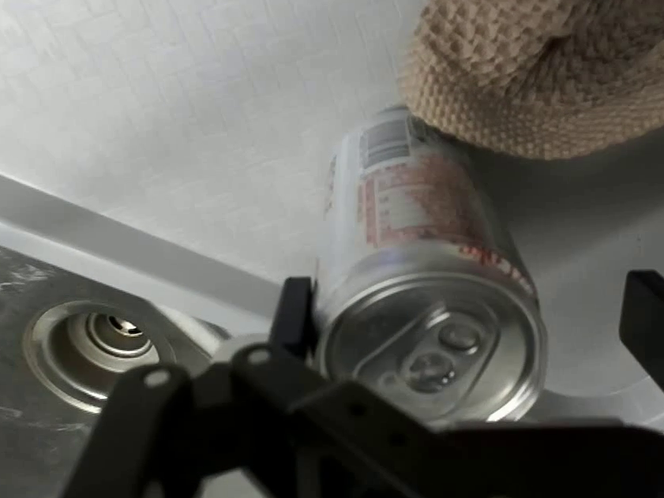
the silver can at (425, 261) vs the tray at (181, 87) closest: The silver can
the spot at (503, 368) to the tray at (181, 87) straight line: 14.4 centimetres
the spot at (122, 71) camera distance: 20.4 centimetres
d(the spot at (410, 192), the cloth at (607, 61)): 8.6 centimetres
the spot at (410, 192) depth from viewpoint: 15.0 centimetres
